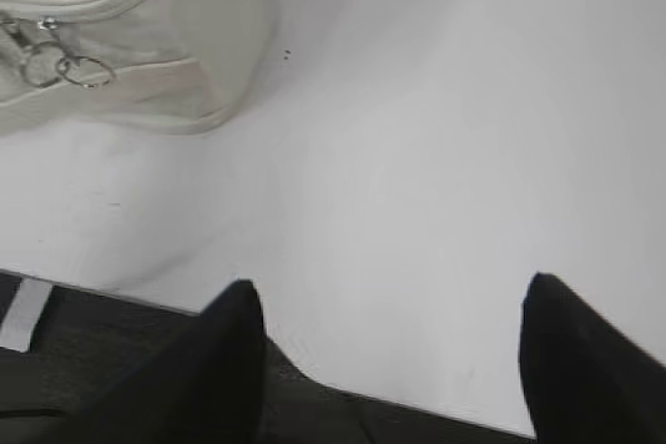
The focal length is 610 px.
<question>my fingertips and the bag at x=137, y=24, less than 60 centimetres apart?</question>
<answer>Yes</answer>
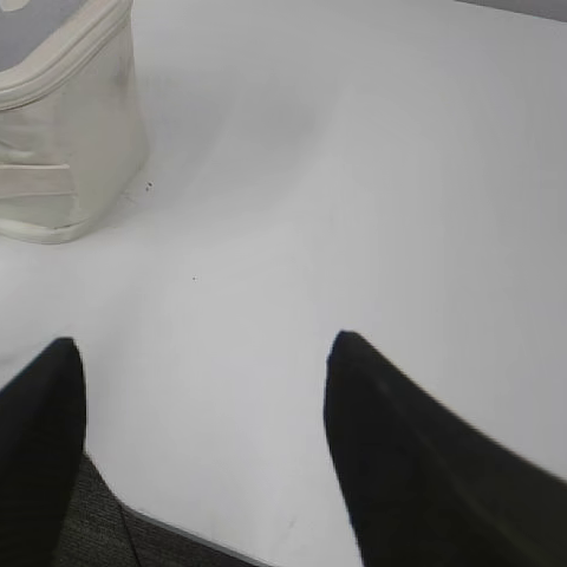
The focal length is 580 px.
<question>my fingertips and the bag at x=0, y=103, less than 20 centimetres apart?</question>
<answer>No</answer>
